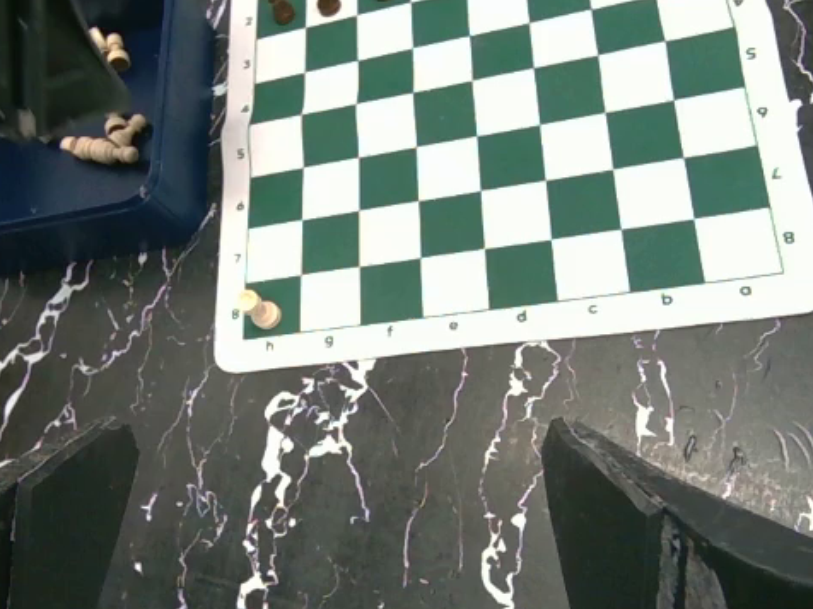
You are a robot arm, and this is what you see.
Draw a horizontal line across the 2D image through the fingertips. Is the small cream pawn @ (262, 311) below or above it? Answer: above
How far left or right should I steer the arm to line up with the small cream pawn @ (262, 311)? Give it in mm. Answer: left by 53
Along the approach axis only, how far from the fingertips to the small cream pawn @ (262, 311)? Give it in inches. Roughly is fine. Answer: 8
